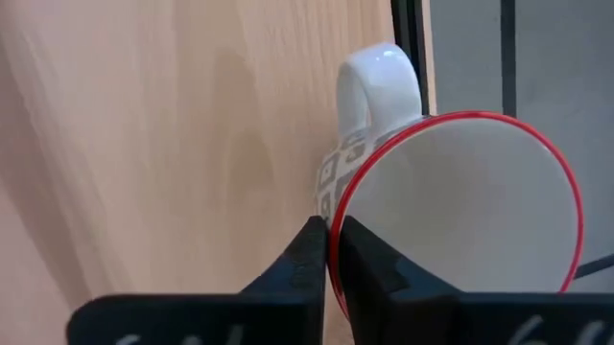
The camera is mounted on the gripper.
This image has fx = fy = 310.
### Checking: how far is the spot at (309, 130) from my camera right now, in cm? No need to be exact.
20

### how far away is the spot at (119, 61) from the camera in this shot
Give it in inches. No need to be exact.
6

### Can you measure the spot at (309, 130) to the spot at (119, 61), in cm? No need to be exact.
11

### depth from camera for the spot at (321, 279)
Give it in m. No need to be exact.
0.06

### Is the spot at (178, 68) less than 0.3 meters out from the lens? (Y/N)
Y

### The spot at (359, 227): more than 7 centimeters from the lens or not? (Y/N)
Y

